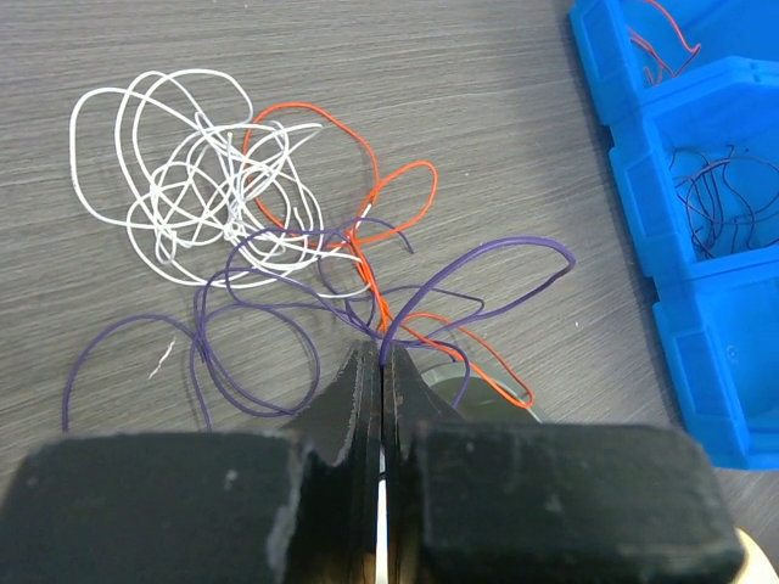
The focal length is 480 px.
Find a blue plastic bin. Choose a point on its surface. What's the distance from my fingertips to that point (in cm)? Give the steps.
Where the fingertips would meet: at (379, 353), depth ≈ 14.9 cm
Blue plastic bin: at (743, 364), depth ≈ 47.0 cm
Ahead = object depth − fingertip depth = 47.0 − 14.9 = 32.1 cm
Right of the fingertips ≈ 35.4 cm
Down from the fingertips ≈ 5.1 cm
Distance = √(ahead² + right² + down²) = √(32.1² + 35.4² + 5.1²) = 48.1 cm
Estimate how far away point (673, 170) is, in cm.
49.0
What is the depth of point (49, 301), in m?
0.247
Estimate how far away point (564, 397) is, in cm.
37.2
